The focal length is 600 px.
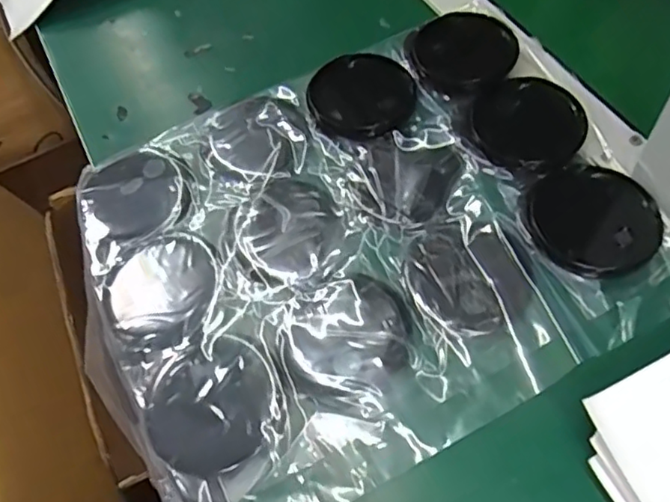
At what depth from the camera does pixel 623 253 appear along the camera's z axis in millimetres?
350

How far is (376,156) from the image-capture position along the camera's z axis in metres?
0.405

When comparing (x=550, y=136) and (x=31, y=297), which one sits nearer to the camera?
(x=550, y=136)

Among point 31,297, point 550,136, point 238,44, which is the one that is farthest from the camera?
point 31,297

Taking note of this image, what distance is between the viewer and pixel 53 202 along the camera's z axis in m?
0.732

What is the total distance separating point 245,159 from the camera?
417 millimetres

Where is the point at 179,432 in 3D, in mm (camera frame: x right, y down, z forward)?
(-84, 98, 326)

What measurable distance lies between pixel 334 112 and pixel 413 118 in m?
0.058

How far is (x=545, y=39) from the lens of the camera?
0.613m

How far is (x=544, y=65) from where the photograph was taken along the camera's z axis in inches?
16.69

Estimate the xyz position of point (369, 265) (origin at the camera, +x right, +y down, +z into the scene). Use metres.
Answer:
(0.021, 0.009, 0.360)

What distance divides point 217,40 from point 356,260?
0.832 ft

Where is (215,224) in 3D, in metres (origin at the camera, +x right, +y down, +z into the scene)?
(-0.077, -0.018, 0.390)

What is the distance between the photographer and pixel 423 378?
328 mm

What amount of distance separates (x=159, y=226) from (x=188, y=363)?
0.330 feet

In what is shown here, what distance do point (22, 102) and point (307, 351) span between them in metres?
0.849

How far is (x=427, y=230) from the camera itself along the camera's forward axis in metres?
0.372

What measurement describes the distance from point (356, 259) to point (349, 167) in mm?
74

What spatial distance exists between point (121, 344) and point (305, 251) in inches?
4.76

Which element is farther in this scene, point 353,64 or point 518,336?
point 353,64

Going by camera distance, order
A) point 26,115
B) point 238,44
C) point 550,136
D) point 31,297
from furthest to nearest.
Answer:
1. point 26,115
2. point 31,297
3. point 238,44
4. point 550,136

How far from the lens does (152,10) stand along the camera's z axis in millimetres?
528
